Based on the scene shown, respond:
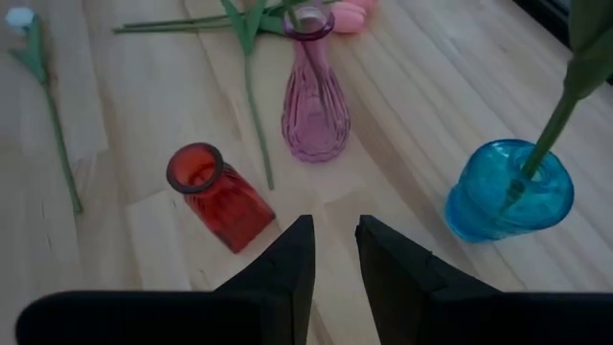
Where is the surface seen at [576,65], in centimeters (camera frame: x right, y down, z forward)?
(10.1, -4.1, 11.7)

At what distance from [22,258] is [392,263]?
36.9cm

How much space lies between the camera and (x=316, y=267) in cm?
27.4

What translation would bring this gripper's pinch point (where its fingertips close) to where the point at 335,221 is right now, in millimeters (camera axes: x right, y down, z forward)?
(14, 26, 180)

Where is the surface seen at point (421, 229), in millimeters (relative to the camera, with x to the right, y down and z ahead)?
(102, 51, 282)

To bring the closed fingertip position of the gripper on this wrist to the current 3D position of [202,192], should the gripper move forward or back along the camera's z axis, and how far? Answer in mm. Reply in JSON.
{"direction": "forward", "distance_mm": 85}

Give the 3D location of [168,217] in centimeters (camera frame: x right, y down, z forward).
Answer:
(-13.7, 4.2, 30.1)

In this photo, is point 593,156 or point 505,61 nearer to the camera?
point 593,156

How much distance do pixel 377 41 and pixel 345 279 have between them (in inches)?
11.05

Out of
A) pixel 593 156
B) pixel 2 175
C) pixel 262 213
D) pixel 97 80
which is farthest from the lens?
pixel 97 80

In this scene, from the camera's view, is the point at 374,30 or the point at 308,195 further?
the point at 374,30

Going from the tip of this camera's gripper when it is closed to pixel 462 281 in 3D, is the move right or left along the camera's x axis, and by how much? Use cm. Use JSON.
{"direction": "right", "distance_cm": 2.0}

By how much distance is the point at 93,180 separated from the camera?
32.2 cm

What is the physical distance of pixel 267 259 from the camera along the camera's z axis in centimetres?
7.1

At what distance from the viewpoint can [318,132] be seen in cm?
28.2

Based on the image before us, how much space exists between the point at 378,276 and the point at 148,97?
0.37 metres

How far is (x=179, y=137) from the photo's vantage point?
1.109ft

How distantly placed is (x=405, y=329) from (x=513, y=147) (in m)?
0.20

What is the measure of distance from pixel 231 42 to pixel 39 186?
266mm

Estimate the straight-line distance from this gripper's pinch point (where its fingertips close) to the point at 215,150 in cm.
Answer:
12.1

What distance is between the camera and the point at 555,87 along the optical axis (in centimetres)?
33.7

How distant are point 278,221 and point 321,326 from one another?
0.318 feet

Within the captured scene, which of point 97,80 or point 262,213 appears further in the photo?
point 97,80

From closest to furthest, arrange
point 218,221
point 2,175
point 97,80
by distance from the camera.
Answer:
1. point 218,221
2. point 2,175
3. point 97,80

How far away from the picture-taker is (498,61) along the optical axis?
356 millimetres

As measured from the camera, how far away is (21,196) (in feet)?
1.05

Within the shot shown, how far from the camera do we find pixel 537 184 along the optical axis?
20.0cm
